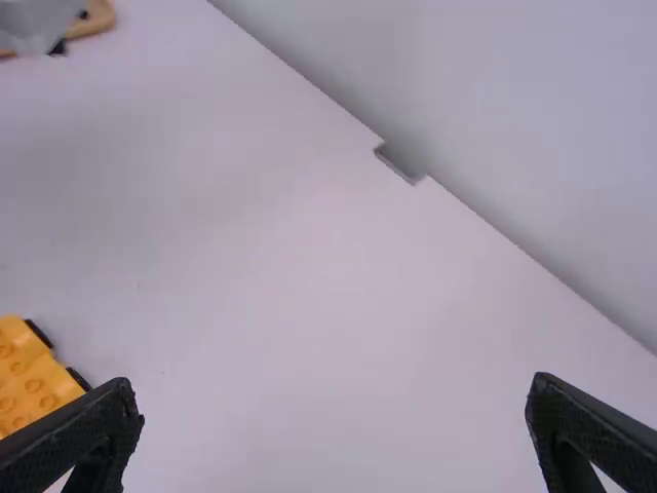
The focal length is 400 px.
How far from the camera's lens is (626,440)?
63 mm

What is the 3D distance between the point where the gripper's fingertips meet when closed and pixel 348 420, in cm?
23.4

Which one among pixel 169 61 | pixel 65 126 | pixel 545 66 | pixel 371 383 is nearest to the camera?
pixel 371 383

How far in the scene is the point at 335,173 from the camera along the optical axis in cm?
44.2

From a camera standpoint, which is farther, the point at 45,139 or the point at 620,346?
the point at 620,346

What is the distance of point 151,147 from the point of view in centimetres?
40.3

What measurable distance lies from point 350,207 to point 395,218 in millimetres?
50

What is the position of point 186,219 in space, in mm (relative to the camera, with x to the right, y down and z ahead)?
(-131, -29, 368)

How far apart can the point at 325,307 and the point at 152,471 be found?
174 millimetres

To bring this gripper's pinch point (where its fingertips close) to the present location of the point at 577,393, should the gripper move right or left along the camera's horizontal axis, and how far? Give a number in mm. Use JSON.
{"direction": "right", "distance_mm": 48}

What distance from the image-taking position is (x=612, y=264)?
0.411 metres

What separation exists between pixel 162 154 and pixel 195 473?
0.953 ft

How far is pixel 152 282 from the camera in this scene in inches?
12.98

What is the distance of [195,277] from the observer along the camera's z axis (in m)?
0.340

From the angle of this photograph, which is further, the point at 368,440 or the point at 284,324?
the point at 284,324

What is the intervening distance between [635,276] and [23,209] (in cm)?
57.5

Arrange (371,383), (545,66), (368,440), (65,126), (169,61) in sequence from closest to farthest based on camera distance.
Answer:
(368,440) → (371,383) → (545,66) → (65,126) → (169,61)

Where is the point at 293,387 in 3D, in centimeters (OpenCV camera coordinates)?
(-2.8, 10.6, 31.1)

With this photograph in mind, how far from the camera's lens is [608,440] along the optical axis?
0.067m

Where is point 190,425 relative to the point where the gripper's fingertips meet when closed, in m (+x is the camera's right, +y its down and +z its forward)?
(-0.099, 0.088, 0.187)

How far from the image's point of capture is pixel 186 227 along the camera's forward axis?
14.32 inches

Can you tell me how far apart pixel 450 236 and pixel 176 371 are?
0.297 metres

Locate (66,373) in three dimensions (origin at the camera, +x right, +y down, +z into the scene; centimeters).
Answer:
(-17.3, 8.0, 26.1)

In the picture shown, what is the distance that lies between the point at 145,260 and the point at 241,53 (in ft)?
1.048

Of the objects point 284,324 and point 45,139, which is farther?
point 45,139

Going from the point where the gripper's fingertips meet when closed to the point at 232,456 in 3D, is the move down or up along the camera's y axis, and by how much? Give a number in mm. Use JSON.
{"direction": "down", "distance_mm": 108}

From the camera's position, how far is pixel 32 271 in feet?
1.023
